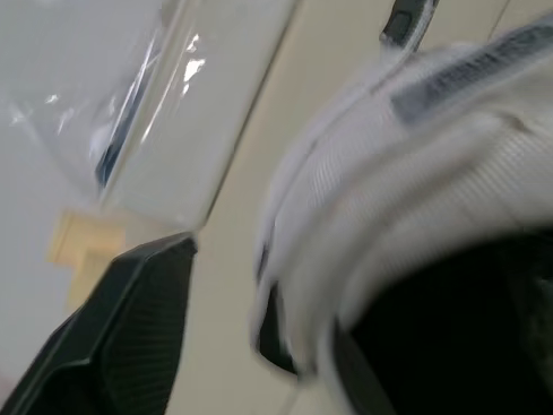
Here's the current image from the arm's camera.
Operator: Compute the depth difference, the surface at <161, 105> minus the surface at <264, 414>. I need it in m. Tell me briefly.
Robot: The range offset of the surface at <161, 105> beyond the surface at <264, 414> is 0.112m.
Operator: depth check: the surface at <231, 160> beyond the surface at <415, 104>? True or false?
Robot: true
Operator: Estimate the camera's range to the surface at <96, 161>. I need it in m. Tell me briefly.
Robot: Along the camera's viewing axis, the surface at <96, 161> is 0.344m out.
